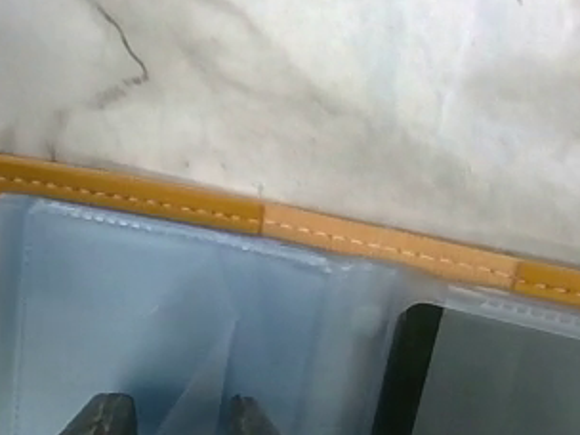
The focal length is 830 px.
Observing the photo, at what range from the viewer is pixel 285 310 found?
14.6 cm

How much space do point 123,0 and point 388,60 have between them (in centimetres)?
4.5

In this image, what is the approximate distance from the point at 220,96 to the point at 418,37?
3.3 centimetres

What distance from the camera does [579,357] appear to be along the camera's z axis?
0.454 ft

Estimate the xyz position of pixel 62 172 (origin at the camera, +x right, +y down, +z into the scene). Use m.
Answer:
(-0.042, -0.008, 0.149)

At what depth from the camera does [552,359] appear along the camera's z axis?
0.139m

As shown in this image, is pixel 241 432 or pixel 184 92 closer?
pixel 241 432

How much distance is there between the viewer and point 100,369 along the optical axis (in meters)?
0.156

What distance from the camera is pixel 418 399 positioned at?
14.4 cm

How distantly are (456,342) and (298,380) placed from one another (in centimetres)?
2.8

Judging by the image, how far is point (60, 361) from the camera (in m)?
0.157

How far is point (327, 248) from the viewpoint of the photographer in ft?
0.471

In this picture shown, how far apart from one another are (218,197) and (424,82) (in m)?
0.039

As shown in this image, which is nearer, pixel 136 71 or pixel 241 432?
pixel 241 432

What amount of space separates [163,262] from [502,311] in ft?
0.194

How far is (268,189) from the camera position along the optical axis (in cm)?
14.4

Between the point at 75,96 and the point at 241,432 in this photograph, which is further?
the point at 75,96

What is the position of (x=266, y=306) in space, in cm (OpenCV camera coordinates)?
(-0.4, 1.6, 14.6)

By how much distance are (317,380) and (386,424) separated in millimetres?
15

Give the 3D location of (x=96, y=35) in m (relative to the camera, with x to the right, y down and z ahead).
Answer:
(-0.033, -0.031, 0.143)

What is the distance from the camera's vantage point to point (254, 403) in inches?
5.46
